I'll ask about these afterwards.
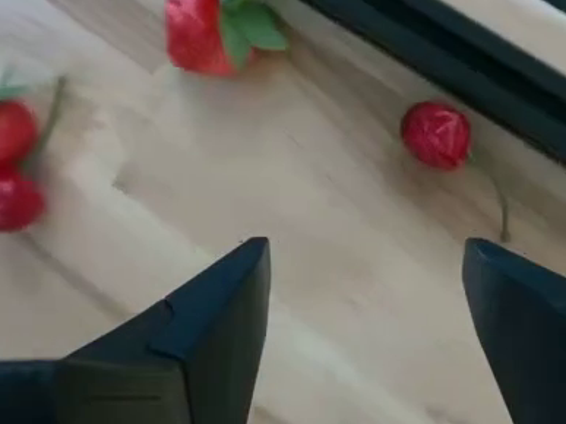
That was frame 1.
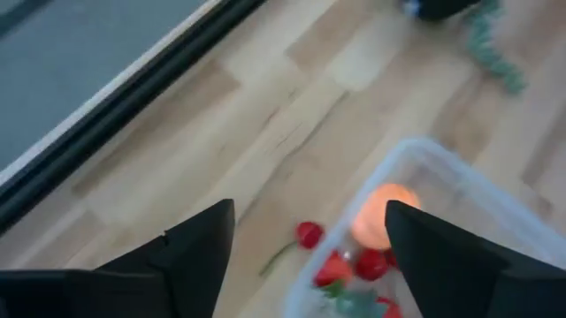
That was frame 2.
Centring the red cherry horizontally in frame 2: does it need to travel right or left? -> left
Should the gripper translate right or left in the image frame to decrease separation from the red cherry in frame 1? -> left
